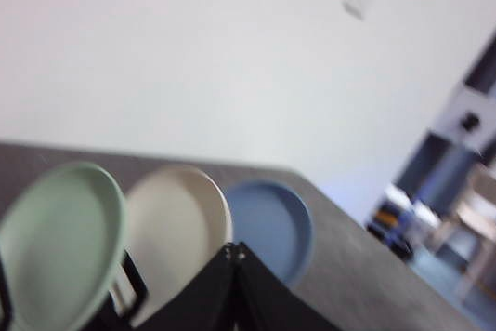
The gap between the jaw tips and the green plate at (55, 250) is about 39.2 cm.
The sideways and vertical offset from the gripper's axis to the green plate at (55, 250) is 19.5 cm left and 17.0 cm down.
